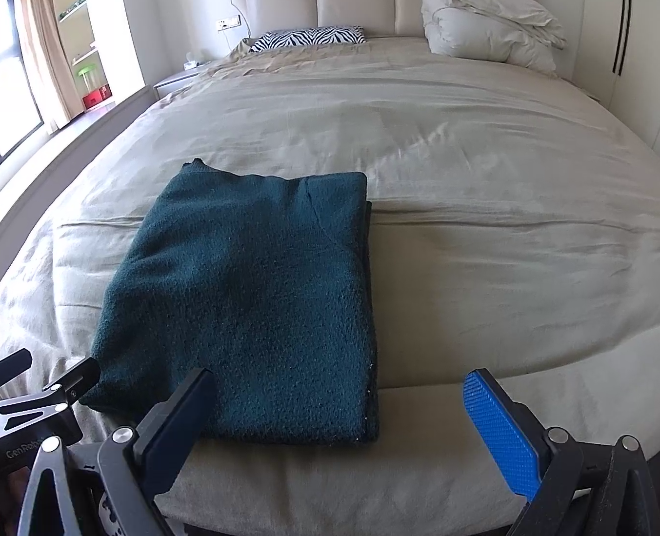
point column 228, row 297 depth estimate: 227 millimeters.
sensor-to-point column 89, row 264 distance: 323 millimeters.
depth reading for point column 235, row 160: 456 millimeters.
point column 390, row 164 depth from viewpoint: 424 millimeters.
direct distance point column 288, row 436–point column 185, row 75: 2153 millimeters.
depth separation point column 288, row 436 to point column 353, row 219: 126 millimeters.
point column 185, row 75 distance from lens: 1531 millimeters.
